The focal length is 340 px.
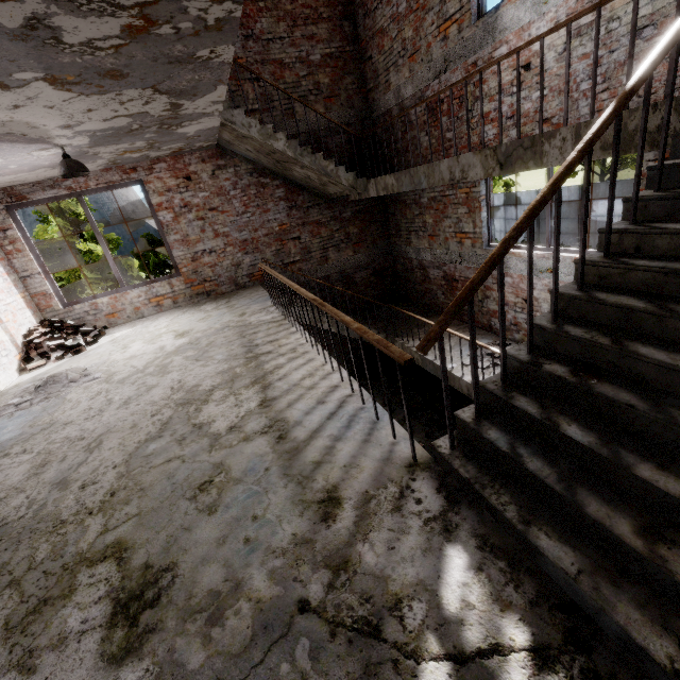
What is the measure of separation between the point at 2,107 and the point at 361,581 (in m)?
5.29

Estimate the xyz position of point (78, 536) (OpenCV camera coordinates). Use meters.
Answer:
(-1.78, 1.33, 2.31)

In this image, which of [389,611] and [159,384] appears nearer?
[389,611]

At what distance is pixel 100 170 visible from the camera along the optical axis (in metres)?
7.09

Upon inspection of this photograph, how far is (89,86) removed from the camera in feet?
11.3

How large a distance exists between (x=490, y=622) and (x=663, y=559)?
2.23 ft

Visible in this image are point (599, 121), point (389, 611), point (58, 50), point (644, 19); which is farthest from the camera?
point (644, 19)

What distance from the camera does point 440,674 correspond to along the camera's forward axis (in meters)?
1.28

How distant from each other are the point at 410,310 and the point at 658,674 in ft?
28.4

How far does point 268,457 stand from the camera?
8.58ft

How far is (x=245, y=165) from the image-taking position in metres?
8.02

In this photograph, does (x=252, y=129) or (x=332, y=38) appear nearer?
(x=252, y=129)

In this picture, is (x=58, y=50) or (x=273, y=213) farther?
(x=273, y=213)

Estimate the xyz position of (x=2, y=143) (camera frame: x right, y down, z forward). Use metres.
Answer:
(-4.37, -2.54, 4.40)

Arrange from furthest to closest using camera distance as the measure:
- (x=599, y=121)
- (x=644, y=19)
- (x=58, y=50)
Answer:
(x=644, y=19), (x=58, y=50), (x=599, y=121)

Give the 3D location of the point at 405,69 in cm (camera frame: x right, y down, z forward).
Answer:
(135, -557, 700)

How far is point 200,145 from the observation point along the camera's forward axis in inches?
278

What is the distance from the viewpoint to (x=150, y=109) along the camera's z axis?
4.45m

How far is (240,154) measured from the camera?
25.5ft

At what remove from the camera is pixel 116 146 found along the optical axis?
5707mm

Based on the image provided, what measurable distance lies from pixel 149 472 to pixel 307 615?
186 centimetres

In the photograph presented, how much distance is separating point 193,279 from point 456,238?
6.22 metres

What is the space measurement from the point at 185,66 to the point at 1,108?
1.91 m
